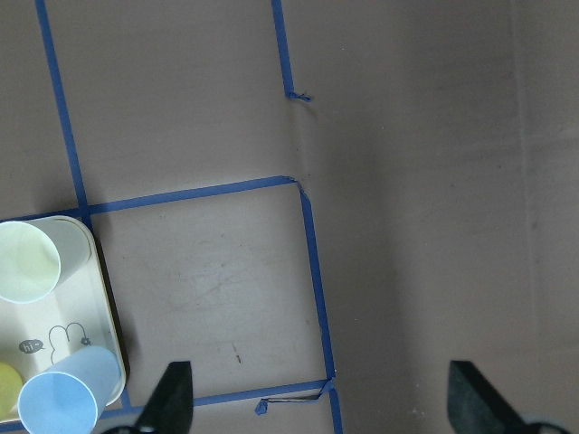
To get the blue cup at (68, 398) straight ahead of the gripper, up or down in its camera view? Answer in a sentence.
In this camera frame, the fingers aim at the blue cup at (68, 398) once they move down.

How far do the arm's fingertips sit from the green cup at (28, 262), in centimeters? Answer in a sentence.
The green cup at (28, 262) lies roughly 41.7 cm from the fingertips.

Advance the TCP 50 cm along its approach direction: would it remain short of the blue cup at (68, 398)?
Nope

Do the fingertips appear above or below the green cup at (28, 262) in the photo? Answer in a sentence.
In the photo, the fingertips are below the green cup at (28, 262).

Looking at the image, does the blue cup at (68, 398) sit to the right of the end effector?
Nope

